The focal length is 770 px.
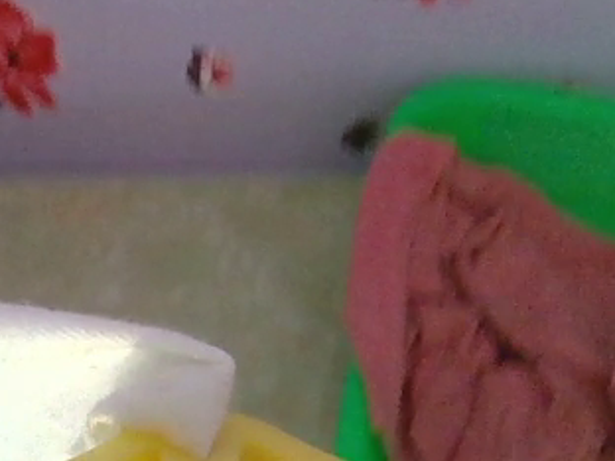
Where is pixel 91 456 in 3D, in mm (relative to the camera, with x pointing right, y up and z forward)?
(-22, -23, 80)

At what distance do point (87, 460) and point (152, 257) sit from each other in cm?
53.2

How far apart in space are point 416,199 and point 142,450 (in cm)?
45.2

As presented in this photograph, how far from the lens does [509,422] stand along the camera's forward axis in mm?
508

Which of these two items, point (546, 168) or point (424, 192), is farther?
point (546, 168)

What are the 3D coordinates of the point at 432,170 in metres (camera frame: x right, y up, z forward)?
(0.084, 0.042, 0.544)

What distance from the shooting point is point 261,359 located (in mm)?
557

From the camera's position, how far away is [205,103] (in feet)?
2.03

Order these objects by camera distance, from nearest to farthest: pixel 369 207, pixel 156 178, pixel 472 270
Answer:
pixel 369 207 → pixel 472 270 → pixel 156 178

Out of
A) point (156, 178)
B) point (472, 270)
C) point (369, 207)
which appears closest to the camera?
point (369, 207)

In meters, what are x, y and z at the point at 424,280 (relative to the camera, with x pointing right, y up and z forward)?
(0.077, -0.033, 0.543)

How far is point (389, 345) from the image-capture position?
1.515 ft

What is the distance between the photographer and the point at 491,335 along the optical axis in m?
0.55

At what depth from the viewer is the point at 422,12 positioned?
22.31 inches

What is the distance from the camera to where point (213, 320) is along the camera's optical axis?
57.3 centimetres

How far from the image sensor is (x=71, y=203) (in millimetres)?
626

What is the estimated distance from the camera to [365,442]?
432 mm

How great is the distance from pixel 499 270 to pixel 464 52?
16.7 centimetres

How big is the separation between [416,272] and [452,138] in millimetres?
118

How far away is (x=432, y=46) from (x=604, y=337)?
0.23 metres

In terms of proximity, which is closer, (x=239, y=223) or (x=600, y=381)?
(x=600, y=381)

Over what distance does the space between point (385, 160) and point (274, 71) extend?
0.13 m
